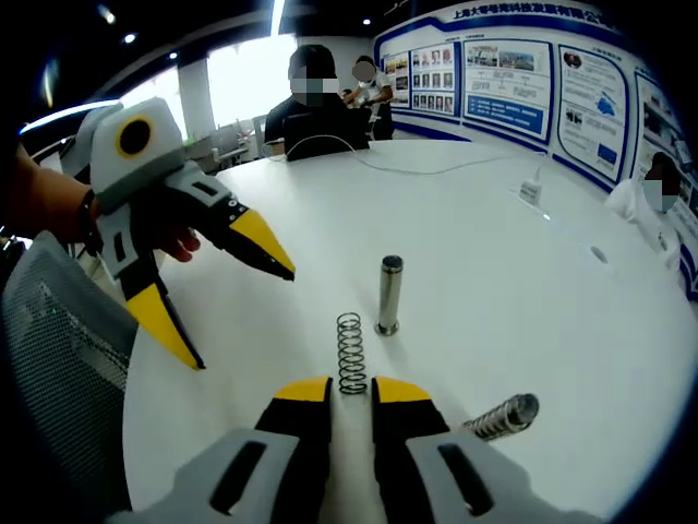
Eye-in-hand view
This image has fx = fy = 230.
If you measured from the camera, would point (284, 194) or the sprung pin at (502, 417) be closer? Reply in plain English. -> The sprung pin at (502, 417) is closer.
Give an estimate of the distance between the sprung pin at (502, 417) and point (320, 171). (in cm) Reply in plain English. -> Somewhere around 46.2cm.
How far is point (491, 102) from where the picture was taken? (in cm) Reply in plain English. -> Its depth is about 160.4cm.
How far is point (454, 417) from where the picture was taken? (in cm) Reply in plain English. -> Roughly 10.1cm from the viewpoint.
